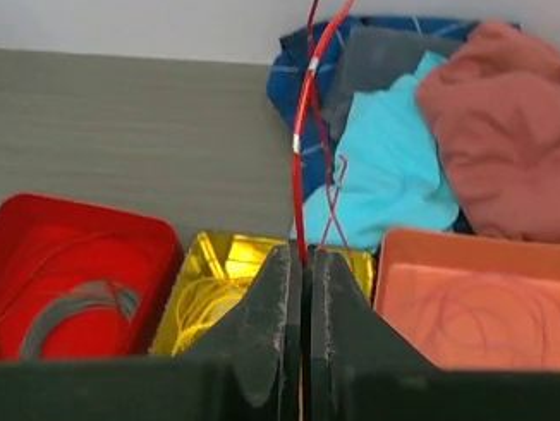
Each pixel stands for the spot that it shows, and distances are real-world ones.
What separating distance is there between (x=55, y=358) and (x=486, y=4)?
0.537m

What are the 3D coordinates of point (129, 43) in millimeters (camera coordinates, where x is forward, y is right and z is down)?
(836, -184, -206)

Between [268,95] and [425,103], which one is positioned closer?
[425,103]

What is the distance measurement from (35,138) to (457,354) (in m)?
0.527

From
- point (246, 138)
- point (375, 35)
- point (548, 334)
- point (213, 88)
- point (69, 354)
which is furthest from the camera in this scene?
point (213, 88)

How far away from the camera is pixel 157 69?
828 mm

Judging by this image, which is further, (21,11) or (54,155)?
(21,11)

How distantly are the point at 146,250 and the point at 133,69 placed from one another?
0.275 meters

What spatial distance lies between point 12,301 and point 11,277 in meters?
0.025

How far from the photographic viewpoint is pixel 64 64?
85.7 cm

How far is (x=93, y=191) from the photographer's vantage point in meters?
0.730

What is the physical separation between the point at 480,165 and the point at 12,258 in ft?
1.495

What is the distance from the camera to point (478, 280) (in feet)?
1.977

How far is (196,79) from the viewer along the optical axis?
808mm

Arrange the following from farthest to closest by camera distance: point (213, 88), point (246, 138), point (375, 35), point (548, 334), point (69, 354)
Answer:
point (213, 88) > point (246, 138) > point (375, 35) > point (69, 354) > point (548, 334)

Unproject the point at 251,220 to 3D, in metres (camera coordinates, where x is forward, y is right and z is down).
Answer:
(0.678, -0.027, 0.010)

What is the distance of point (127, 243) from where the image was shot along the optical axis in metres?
0.674

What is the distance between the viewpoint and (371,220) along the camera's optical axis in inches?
22.95

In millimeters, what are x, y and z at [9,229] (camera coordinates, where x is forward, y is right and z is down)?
(671, -262, 18)

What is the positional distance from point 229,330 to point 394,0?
650 millimetres

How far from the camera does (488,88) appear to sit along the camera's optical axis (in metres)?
0.568

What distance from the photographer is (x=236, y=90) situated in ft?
2.590

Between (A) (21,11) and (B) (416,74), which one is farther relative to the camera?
(A) (21,11)
